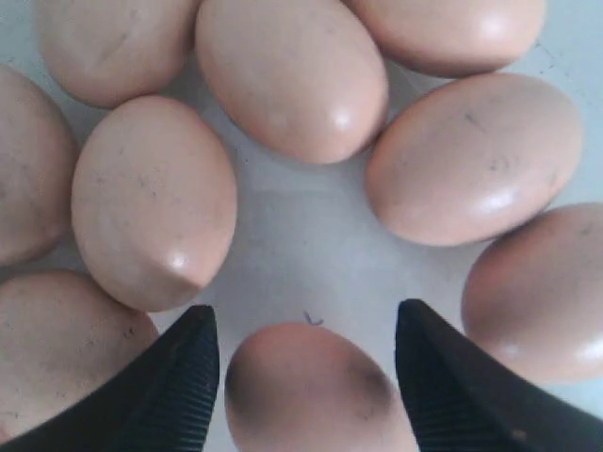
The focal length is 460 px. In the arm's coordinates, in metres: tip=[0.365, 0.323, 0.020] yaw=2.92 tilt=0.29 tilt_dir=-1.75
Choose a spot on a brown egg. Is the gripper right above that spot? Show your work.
Brown egg: pixel (478, 155)
Spot straight below the gripper: (306, 338)
Error right in the image ≈ 0.037 m
Error up in the image ≈ 0.047 m
Image right, in the arm's axes = (cos(yaw), sin(yaw)) = (cos(2.92), sin(2.92)) = (-0.976, 0.220)
Image up, in the arm's axes = (-sin(yaw), cos(yaw)) = (-0.220, -0.976)
Move = error right × image right + error up × image up = 0.037 × (-0.976, 0.220) + 0.047 × (-0.220, -0.976) = (-0.046, -0.038) m
Target = tip + move = (0.365, 0.323) + (-0.046, -0.038) = (0.319, 0.285) m
Distance to move = √((-0.046)² + (-0.038)²) = 0.060 m
Lined up (within 0.02 m)? 0.060 ≥ 0.02, so no
